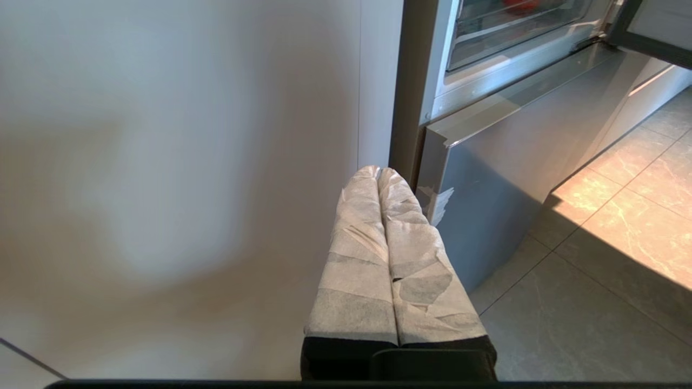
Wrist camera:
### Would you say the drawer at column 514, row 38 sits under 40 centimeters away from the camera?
no

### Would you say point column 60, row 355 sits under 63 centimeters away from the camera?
yes

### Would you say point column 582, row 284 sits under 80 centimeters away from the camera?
no

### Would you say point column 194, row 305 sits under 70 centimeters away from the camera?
yes

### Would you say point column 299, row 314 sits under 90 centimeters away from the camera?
yes

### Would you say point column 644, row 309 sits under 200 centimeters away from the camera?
yes

